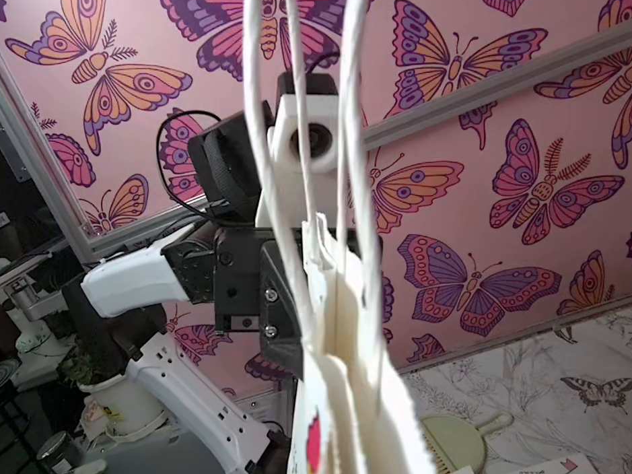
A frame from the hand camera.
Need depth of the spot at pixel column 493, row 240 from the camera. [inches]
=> approximately 32.6 in
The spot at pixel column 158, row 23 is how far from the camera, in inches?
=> approximately 26.6 in
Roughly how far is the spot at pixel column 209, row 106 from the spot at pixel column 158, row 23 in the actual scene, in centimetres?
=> approximately 13.2 cm
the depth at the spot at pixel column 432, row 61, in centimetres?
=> approximately 72.0 cm
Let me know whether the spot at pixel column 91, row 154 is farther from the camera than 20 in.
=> yep
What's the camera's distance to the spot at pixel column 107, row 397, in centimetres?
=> approximately 86.3 cm
